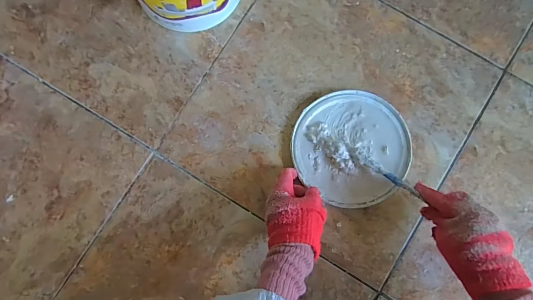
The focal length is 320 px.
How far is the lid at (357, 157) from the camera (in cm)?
47.4
